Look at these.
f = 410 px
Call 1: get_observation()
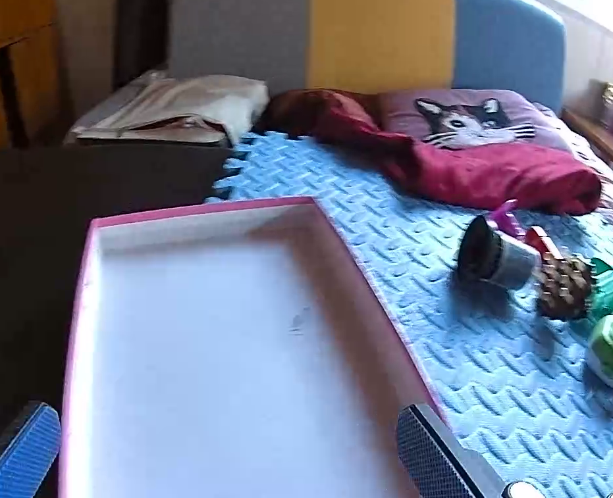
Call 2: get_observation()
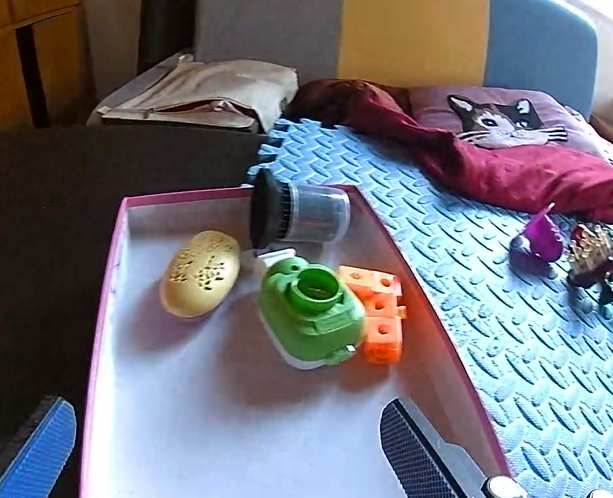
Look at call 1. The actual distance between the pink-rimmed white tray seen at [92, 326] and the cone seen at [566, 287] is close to 365 mm.
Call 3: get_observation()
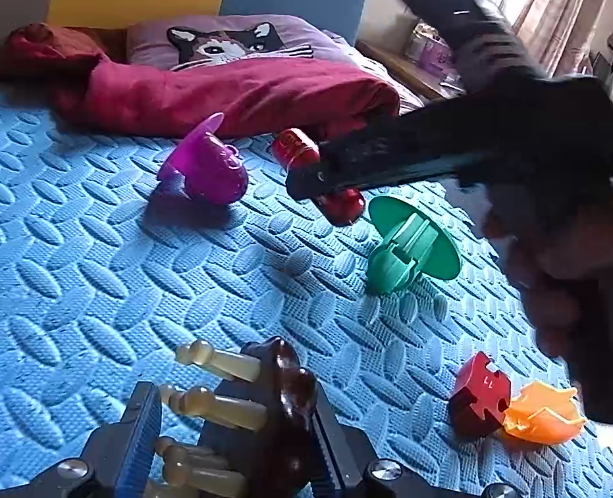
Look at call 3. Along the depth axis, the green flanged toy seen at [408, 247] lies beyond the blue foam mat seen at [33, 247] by 61 mm.
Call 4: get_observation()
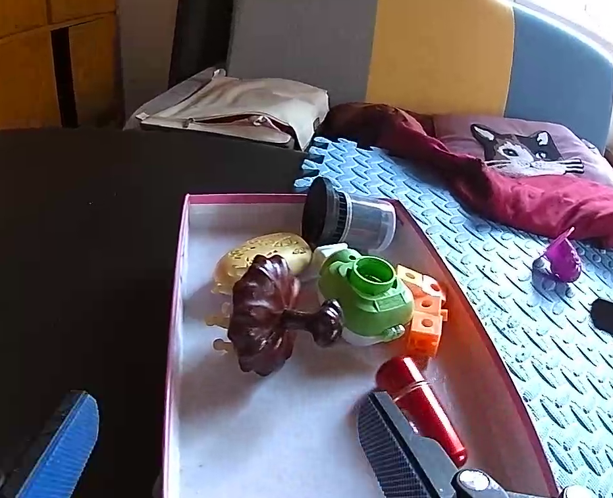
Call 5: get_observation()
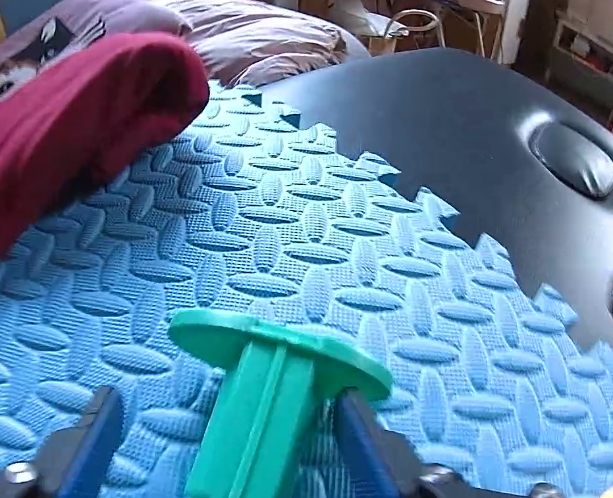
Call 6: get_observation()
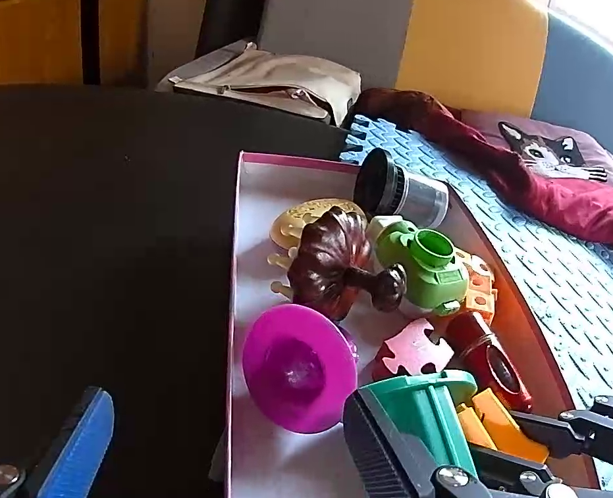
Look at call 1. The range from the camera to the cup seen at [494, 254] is 302 mm.
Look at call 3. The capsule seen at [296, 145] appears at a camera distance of 235 mm.
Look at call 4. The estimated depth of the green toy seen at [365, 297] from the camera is 235 mm.
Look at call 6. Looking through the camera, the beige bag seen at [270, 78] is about 680 mm away.
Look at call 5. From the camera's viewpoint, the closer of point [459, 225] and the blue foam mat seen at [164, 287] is the blue foam mat seen at [164, 287].
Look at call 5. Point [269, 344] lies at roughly 116 mm from the camera.
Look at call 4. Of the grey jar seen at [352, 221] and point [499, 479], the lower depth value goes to point [499, 479].
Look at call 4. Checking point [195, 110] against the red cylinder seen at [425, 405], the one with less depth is the red cylinder seen at [425, 405].
